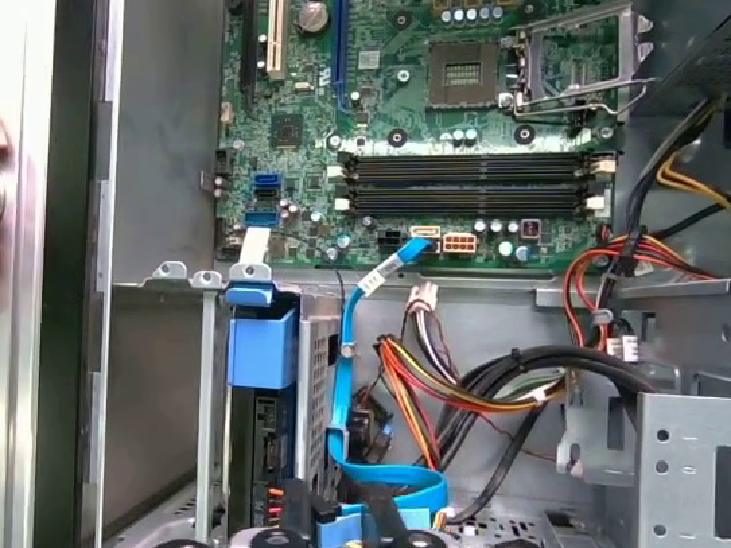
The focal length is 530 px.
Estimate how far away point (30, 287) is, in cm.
41.9
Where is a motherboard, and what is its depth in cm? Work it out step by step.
Position in the image: (439, 105)
Endpoints: (220, 119), (618, 119)
Size in the image = 618 − 220 = 398 px
Real size ≈ 24.2 cm
Depth = focal length × real size / size in the image = 530 × 24.2 / 398 = 32.2 cm
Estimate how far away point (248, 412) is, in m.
0.210
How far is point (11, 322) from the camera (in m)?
0.423
